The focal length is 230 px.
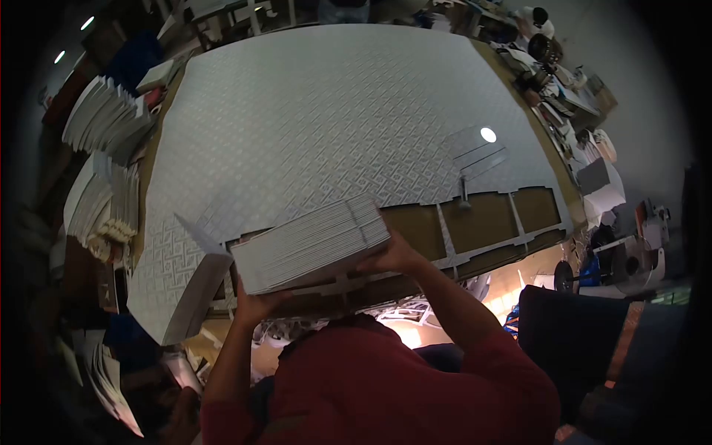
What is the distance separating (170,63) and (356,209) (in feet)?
4.033

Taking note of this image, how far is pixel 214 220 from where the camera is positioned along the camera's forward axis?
522 mm

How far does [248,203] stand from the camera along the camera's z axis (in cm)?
54.4

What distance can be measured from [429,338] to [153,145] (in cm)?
177.3

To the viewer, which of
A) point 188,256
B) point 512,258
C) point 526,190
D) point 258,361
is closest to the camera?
point 188,256

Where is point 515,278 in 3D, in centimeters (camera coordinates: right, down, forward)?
(129.7, 49.1, 142.1)

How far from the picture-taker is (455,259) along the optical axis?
51.9cm

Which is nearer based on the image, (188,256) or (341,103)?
(188,256)

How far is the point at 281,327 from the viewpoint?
110.8cm

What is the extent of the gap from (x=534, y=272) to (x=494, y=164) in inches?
60.04

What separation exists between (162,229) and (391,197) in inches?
21.36

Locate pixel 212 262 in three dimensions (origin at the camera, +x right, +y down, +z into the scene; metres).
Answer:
(-0.283, 0.093, 0.392)

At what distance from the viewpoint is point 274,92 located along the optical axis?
65.7cm

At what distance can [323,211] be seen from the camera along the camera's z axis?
1.280ft

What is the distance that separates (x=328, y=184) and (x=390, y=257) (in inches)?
10.34

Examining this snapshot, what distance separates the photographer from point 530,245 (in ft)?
1.780

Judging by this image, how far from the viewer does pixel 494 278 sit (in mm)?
1415

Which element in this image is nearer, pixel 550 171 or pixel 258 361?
pixel 550 171

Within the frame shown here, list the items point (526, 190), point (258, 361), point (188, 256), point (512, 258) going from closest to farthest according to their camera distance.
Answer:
point (188, 256)
point (512, 258)
point (526, 190)
point (258, 361)

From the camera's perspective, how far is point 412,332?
1.278m

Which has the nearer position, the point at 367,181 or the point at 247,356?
the point at 247,356

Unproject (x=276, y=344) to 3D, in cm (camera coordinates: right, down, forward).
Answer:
(-43.1, 72.1, 109.4)

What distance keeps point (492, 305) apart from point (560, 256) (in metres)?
1.018
